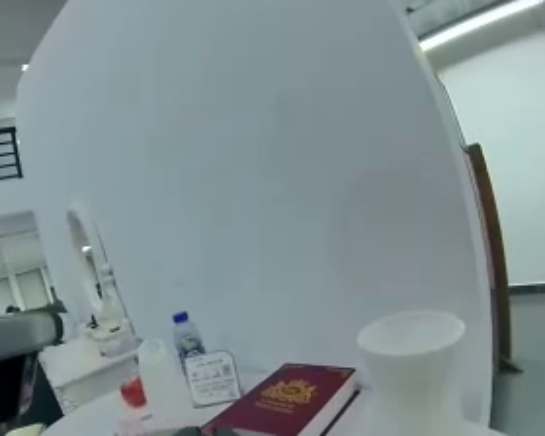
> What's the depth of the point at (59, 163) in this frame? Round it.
163 cm.
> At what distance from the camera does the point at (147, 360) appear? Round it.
46 cm.
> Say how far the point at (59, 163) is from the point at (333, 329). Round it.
194 cm.
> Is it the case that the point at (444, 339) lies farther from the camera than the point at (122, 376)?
Nope.
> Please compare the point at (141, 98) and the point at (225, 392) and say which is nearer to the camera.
The point at (225, 392).
